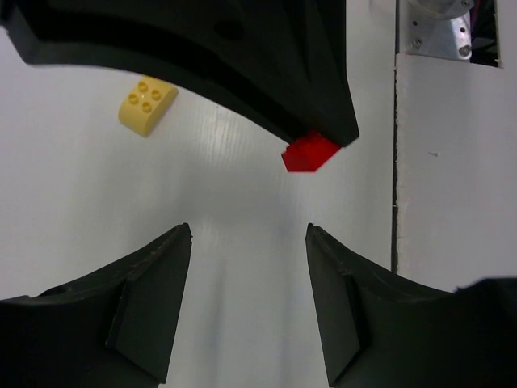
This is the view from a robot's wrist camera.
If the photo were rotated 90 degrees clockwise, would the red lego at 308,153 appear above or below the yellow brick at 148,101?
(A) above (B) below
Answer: B
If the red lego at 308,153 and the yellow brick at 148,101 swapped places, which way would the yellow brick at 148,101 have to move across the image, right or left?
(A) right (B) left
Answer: A
